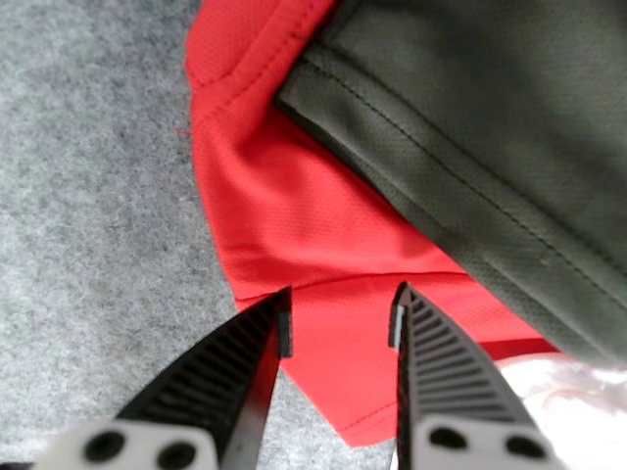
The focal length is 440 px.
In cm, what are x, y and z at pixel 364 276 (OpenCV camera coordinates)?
(1.9, 1.4, 14.1)

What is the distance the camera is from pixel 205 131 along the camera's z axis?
4.84 inches

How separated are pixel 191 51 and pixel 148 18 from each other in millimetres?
19

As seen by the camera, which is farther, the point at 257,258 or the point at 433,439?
the point at 257,258

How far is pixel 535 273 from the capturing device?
119mm

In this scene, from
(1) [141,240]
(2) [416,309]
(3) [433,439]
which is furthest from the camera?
(1) [141,240]

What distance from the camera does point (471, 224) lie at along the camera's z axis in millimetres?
121

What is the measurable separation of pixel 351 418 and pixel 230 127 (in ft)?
0.400

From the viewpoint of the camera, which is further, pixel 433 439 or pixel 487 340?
pixel 487 340

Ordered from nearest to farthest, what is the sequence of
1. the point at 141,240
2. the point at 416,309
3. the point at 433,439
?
the point at 433,439, the point at 416,309, the point at 141,240

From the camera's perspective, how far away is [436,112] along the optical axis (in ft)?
0.389

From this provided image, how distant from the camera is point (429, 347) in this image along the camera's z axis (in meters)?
0.094

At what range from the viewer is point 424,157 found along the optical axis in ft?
0.392

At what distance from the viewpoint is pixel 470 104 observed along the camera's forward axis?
0.118m

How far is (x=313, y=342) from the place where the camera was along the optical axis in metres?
0.155

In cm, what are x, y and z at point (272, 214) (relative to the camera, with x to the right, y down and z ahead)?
(-1.0, -0.5, 13.1)

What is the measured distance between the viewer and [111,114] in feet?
0.448

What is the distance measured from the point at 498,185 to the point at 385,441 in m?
0.127

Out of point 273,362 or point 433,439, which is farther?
point 273,362

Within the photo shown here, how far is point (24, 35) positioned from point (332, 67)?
88mm

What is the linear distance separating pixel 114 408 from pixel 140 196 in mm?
95

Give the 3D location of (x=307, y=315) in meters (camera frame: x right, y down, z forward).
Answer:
(0.000, 0.027, 0.144)

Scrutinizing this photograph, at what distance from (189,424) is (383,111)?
88 millimetres
